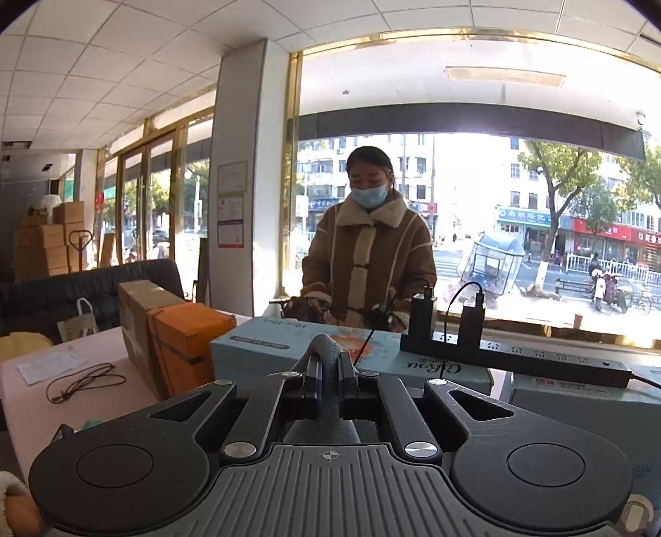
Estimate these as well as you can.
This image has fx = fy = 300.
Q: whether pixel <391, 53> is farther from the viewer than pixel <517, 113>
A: no
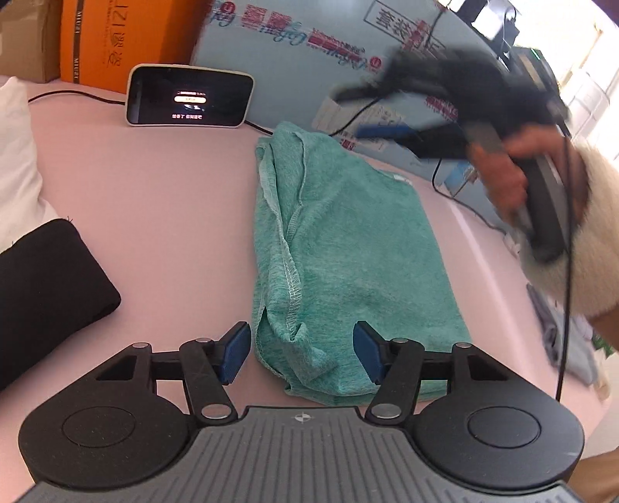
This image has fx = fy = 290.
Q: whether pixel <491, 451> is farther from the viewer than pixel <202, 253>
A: no
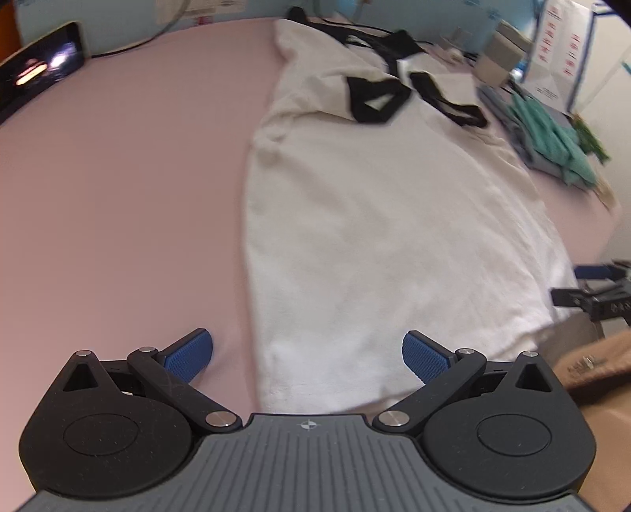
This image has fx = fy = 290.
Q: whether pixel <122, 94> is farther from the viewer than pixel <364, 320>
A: yes
